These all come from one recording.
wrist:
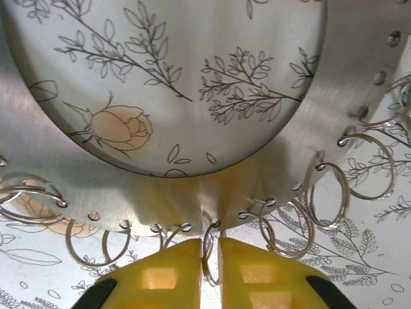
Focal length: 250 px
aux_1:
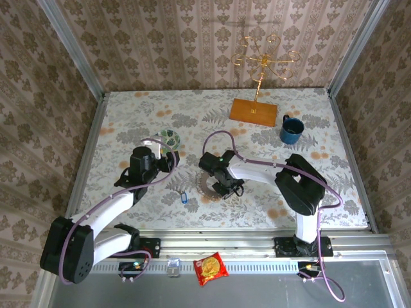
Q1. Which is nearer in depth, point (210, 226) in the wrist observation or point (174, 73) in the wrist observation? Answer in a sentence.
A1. Out of point (210, 226) in the wrist observation and point (174, 73) in the wrist observation, closest to the camera is point (174, 73) in the wrist observation.

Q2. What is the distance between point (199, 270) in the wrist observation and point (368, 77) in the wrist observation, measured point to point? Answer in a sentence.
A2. The straight-line distance between point (199, 270) in the wrist observation and point (368, 77) in the wrist observation is 82 mm.

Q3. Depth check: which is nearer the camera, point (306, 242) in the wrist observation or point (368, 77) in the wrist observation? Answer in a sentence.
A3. Checking point (306, 242) in the wrist observation against point (368, 77) in the wrist observation, the one with less depth is point (368, 77) in the wrist observation.

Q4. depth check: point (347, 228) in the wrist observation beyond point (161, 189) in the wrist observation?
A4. yes

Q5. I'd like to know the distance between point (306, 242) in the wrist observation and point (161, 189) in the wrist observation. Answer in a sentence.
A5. Point (306, 242) in the wrist observation and point (161, 189) in the wrist observation are 71 mm apart.

